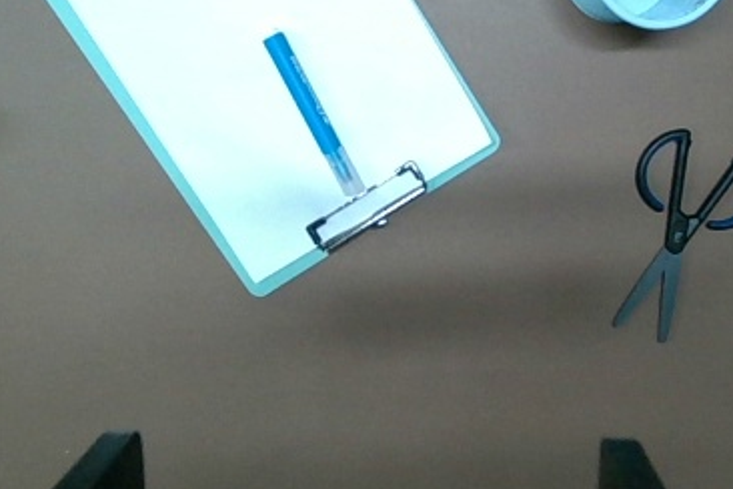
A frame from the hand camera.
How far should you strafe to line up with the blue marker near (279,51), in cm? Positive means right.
-9.1
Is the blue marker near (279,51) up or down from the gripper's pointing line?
up
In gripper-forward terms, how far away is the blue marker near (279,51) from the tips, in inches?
15.7
